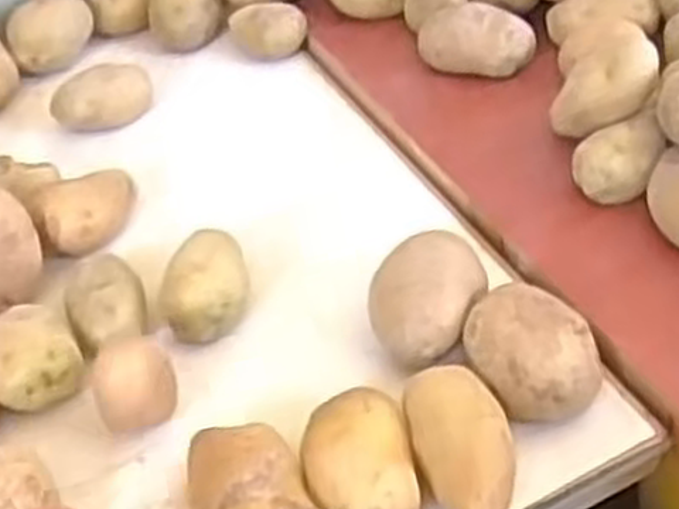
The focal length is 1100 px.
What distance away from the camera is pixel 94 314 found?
2.037 feet

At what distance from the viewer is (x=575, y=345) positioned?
544mm

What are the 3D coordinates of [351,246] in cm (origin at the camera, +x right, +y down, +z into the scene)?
(0.8, -0.5, 68.7)

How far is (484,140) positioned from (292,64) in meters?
0.176

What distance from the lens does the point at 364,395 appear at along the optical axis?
1.764ft

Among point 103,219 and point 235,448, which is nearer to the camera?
point 235,448

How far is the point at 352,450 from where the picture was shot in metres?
0.517

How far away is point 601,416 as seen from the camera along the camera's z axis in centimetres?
56.5

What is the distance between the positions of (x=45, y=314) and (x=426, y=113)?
0.937 feet

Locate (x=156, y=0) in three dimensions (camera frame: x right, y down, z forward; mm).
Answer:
(-139, -193, 853)

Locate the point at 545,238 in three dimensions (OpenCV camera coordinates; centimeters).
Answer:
(12.3, -1.0, 65.1)

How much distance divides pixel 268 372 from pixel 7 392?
0.138 m

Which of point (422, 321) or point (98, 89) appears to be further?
point (98, 89)

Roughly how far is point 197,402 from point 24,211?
0.538 feet

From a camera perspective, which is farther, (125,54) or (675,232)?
(125,54)

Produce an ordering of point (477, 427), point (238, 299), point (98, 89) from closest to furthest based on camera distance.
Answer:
point (477, 427) < point (238, 299) < point (98, 89)

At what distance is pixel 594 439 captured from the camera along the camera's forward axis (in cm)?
55.5

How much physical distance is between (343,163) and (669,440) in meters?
0.297

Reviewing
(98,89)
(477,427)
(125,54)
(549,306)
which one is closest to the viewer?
(477,427)

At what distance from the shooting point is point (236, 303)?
2.065 ft

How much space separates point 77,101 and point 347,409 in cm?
35.7

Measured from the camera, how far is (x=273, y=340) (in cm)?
62.8

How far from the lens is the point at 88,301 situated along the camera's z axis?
628 mm
